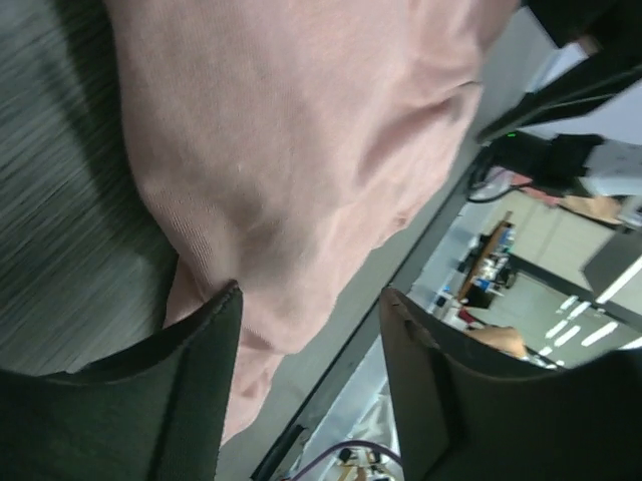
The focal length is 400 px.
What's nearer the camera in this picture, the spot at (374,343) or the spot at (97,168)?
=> The spot at (97,168)
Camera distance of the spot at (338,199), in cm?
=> About 14.1 centimetres
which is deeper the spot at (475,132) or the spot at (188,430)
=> The spot at (475,132)
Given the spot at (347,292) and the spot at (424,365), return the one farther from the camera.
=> The spot at (347,292)
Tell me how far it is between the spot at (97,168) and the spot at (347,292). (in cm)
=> About 26.7 centimetres
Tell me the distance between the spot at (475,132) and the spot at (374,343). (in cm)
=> About 31.4 centimetres
